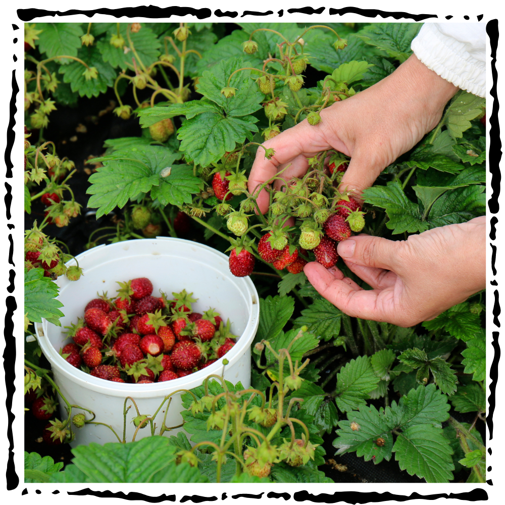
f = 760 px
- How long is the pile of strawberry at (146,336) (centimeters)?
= 13.1
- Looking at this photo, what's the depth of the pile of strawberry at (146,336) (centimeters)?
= 60.0
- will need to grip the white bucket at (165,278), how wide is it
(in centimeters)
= 17.1
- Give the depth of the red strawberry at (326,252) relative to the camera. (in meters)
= 0.515
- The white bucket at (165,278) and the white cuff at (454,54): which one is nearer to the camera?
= white cuff
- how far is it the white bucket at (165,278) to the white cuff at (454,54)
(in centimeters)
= 29.5
